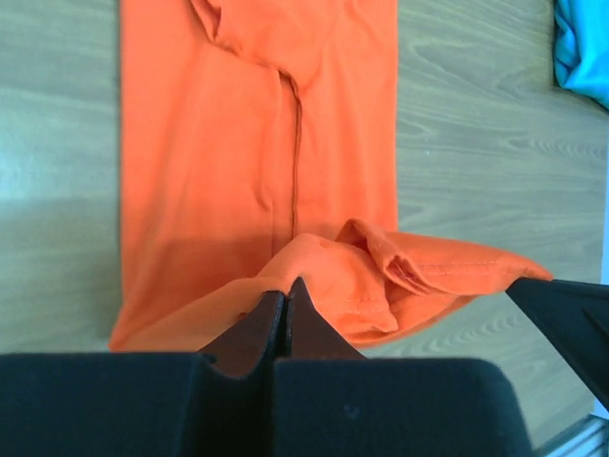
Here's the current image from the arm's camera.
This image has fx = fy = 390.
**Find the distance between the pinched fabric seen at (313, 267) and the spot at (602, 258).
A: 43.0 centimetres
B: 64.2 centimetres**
B

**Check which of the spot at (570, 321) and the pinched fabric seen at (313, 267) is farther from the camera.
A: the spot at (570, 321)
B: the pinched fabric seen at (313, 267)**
A

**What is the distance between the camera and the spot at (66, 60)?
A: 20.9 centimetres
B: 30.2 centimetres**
A

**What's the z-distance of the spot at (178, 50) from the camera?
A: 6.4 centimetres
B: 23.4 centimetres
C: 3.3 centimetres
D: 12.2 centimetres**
B

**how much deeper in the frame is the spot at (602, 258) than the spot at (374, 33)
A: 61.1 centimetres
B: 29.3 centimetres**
B

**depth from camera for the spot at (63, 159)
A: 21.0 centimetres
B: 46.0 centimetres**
A

